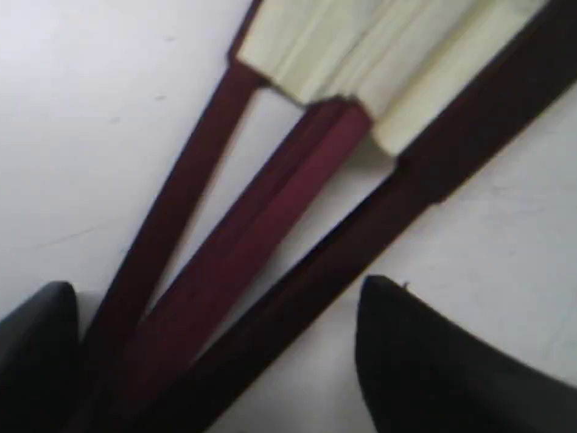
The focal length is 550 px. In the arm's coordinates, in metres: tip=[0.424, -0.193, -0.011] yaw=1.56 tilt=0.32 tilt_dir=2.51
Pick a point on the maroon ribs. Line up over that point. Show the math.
Maroon ribs: pixel (251, 232)
Spot straight below the gripper: (207, 305)
Offset right in the image ≈ 0.011 m
Offset up in the image ≈ 0.018 m
Image right, in the arm's axes = (cos(yaw), sin(yaw)) = (cos(1.56), sin(1.56)) = (0.011, 1.000)
Image up, in the arm's axes = (-sin(yaw), cos(yaw)) = (-1.000, 0.011)
Move = offset right * image right + offset up * image up = 0.011 * (0.011, 1.000) + 0.018 * (-1.000, 0.011) = (-0.018, 0.011) m
New position = tip + move = (0.424, -0.193) + (-0.018, 0.011) = (0.406, -0.182) m
Length of the move = sqrt((-0.018)^2 + 0.011^2) = 0.021 m
Already lined up (within 0.02 m)? 0.021 >= 0.02, so no
